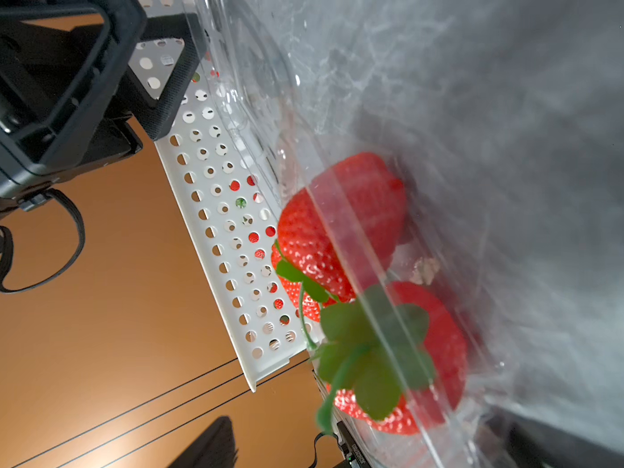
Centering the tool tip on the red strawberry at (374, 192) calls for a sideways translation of 5 millimetres to the right.
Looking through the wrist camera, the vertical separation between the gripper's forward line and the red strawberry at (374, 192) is 65 millimetres up.
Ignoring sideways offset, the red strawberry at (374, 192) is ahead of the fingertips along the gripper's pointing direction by 26 millimetres.
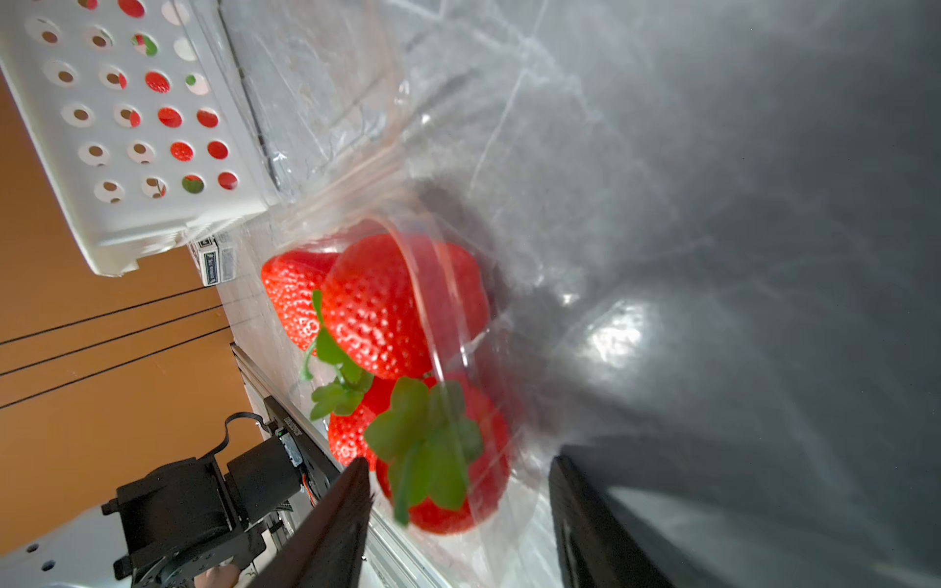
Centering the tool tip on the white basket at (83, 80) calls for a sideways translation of 162 millimetres to the left.
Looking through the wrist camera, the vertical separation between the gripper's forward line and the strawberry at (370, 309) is 46 millimetres up.
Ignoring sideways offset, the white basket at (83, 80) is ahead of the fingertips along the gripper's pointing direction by 97 millimetres.
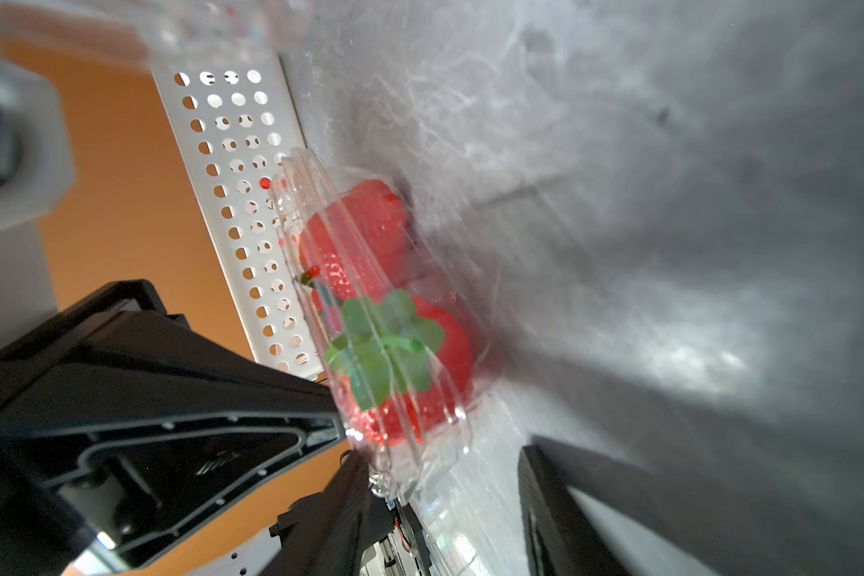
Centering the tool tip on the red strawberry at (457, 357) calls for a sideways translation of 2 millimetres to the right.
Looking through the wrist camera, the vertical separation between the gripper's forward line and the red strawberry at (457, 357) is 30 millimetres up.
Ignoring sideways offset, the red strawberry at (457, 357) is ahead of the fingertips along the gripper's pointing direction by 9 millimetres.
